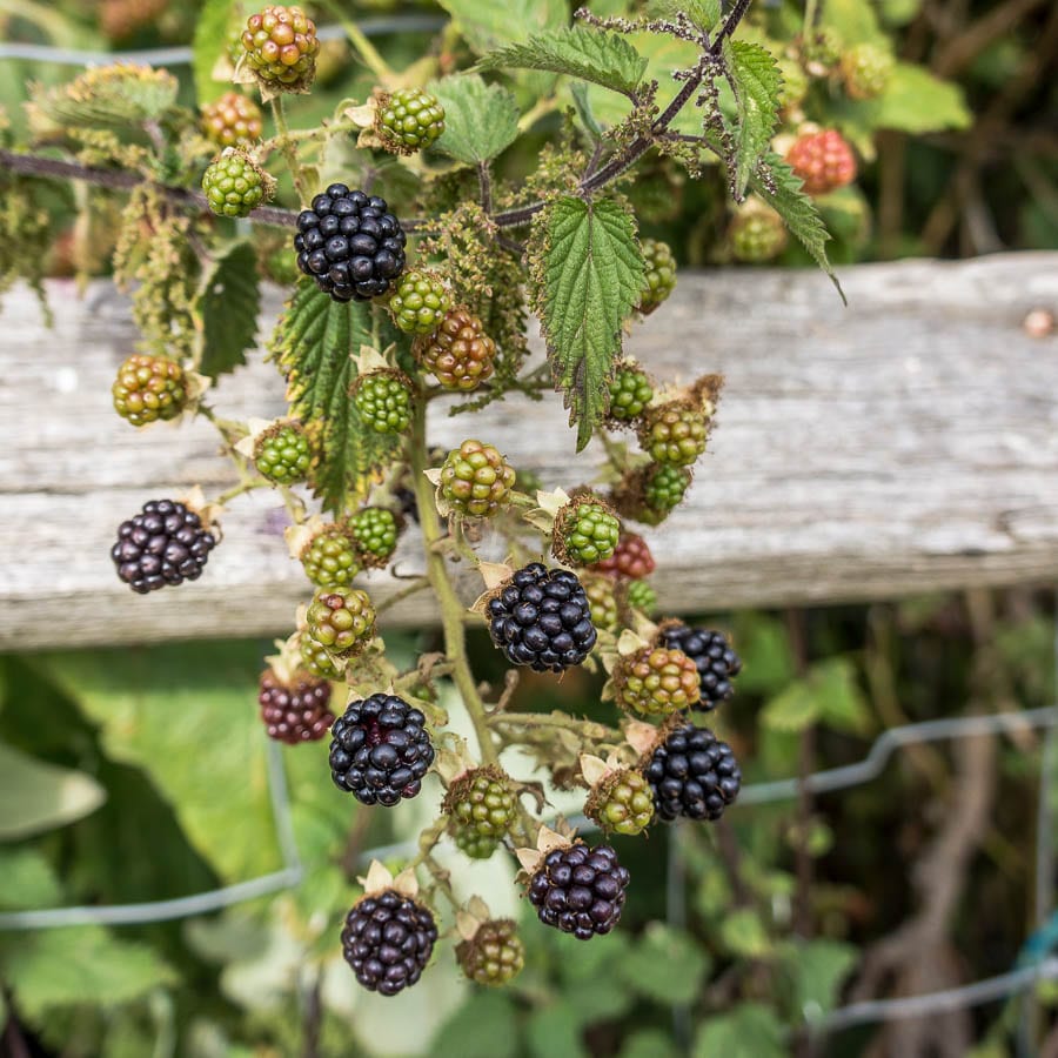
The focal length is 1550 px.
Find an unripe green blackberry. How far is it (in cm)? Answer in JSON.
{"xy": [457, 352], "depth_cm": 27.8}
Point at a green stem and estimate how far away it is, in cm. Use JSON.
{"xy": [448, 590], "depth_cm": 29.9}
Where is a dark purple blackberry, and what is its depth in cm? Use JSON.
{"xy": [349, 243], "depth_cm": 26.8}
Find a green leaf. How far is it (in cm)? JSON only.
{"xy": [584, 299], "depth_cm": 27.8}
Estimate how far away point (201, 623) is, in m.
0.369
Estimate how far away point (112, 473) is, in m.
0.364
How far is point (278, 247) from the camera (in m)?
0.341
